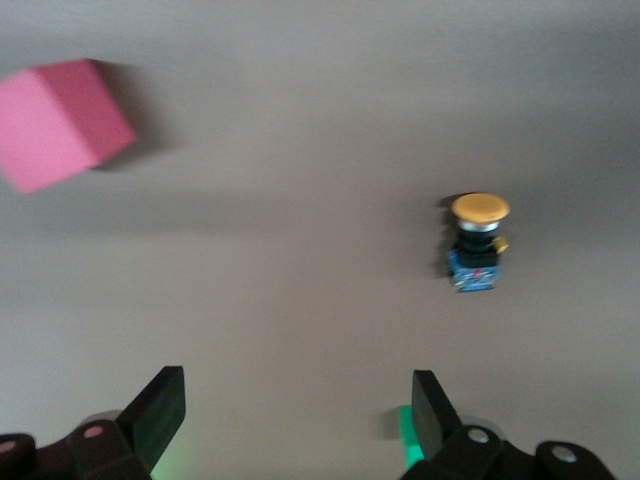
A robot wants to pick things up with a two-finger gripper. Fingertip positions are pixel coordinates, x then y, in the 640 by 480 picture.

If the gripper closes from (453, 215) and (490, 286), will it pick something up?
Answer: No

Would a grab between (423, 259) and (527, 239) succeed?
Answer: Yes

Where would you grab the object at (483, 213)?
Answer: [[431, 222], [517, 248]]

